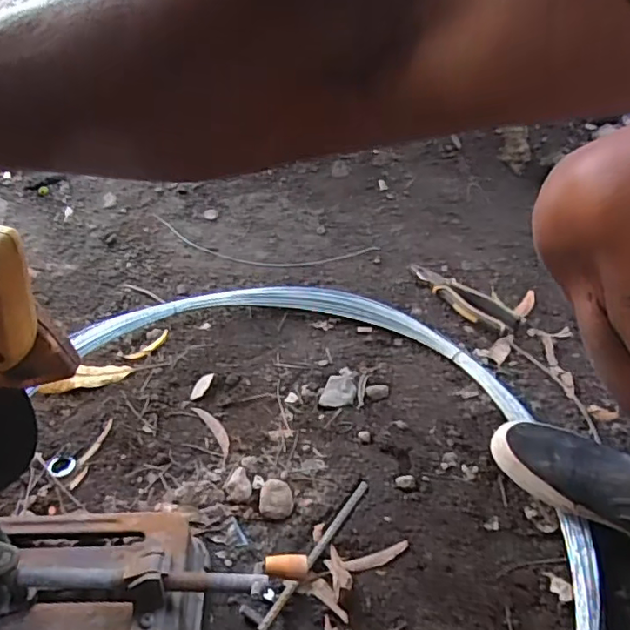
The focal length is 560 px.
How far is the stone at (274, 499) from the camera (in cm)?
67.5
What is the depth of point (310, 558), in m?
0.614
